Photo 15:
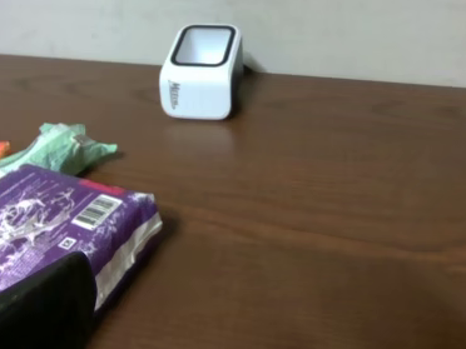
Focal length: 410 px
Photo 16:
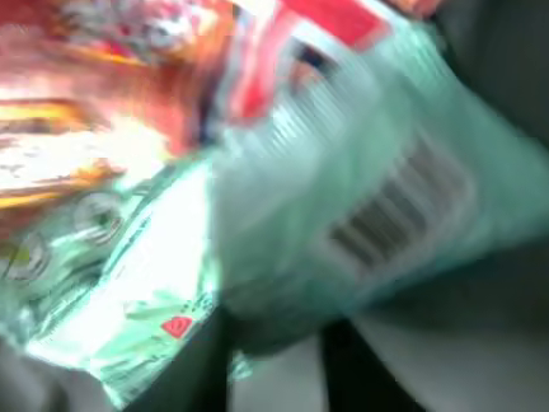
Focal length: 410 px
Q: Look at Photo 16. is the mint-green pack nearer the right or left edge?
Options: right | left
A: right
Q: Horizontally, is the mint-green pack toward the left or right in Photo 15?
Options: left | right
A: left
